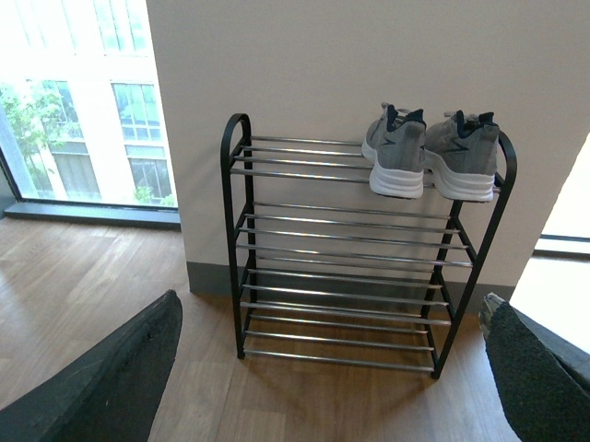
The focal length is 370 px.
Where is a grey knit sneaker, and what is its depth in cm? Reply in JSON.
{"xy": [462, 143], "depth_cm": 53.9}
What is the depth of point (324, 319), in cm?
95.0
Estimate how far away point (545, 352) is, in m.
0.076
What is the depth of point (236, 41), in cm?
68.0
